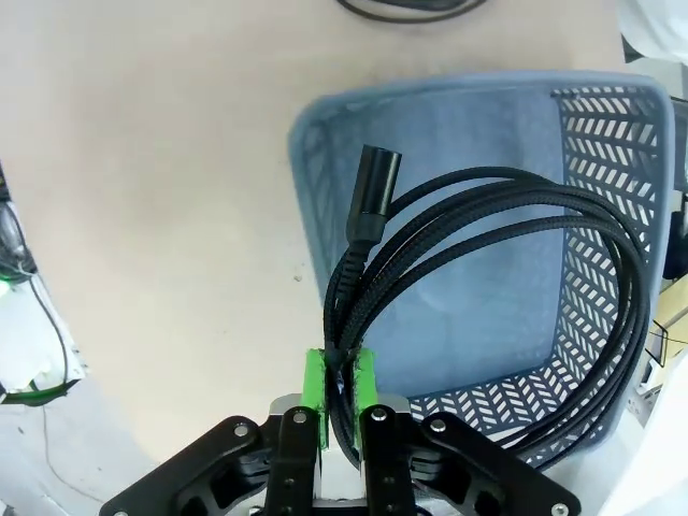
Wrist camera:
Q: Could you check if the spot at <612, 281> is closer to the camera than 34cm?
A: Yes.
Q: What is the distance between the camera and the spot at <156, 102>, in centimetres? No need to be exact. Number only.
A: 26
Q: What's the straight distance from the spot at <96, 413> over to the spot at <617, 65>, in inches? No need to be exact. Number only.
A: 85
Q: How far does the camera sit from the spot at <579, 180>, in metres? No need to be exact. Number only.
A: 0.27
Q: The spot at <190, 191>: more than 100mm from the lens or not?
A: Yes.
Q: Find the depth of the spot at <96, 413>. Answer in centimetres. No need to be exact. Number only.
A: 154
